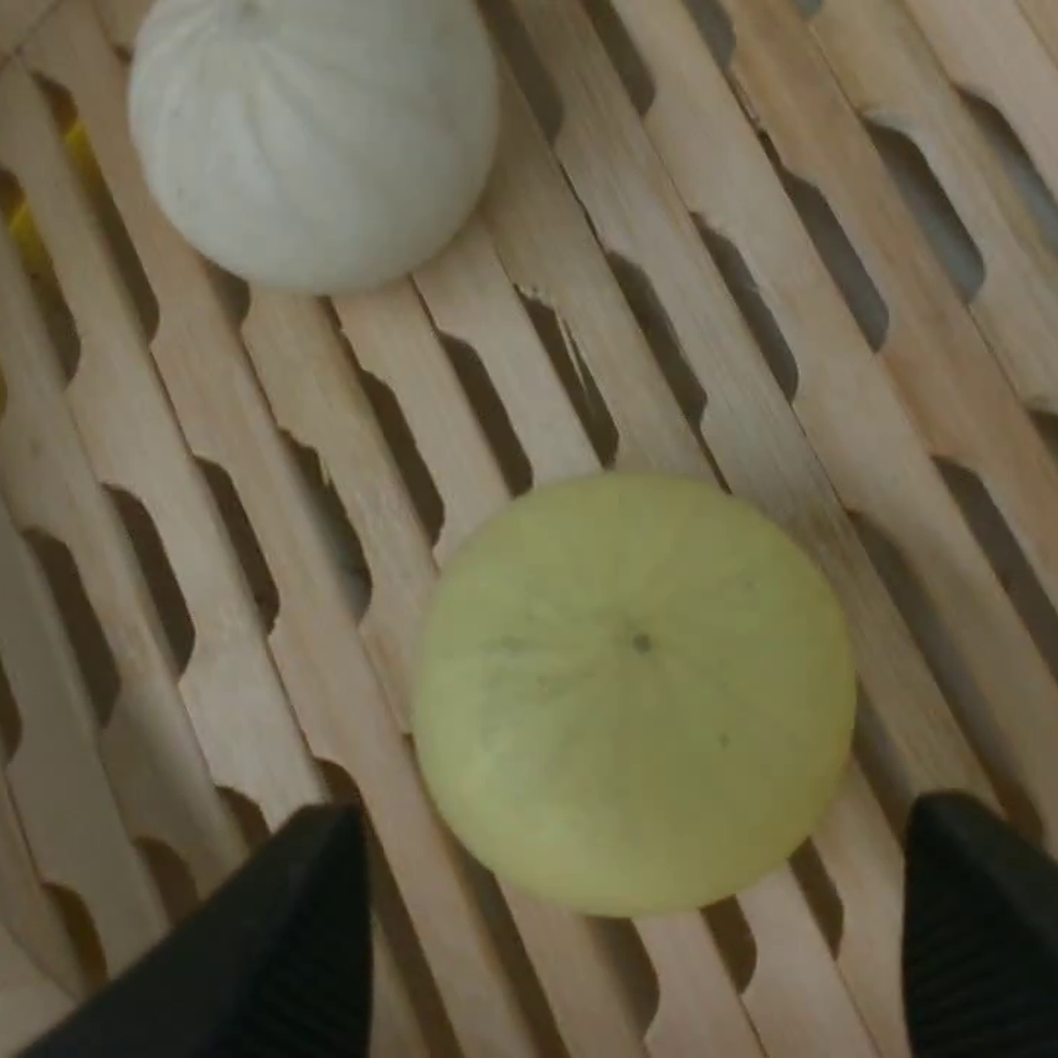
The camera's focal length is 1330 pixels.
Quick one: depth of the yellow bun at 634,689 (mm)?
About 157 mm
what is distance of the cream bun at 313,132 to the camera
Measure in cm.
About 18 cm
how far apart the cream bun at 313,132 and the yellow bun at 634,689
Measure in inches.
About 3 in
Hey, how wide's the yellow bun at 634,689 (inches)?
About 2 in
